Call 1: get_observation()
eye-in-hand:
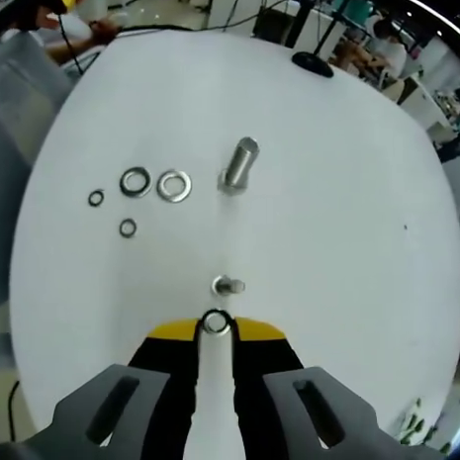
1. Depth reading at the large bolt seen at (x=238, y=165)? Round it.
The estimated depth of the large bolt seen at (x=238, y=165) from the camera is 0.17 meters.
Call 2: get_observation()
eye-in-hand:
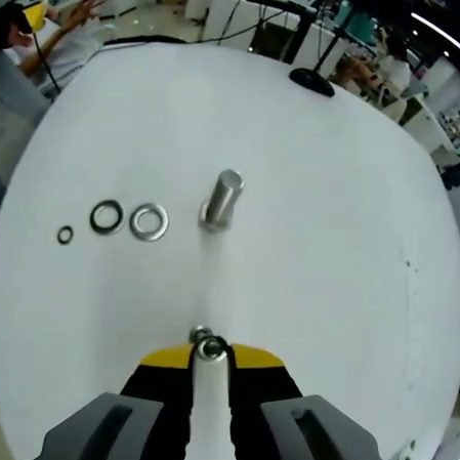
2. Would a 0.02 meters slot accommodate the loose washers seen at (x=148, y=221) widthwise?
No
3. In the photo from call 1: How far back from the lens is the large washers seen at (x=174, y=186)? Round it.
Seen from the camera, the large washers seen at (x=174, y=186) lies at a depth of 0.21 meters.
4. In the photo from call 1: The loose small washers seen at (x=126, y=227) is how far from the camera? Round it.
The camera sees the loose small washers seen at (x=126, y=227) at a depth of 0.19 meters.
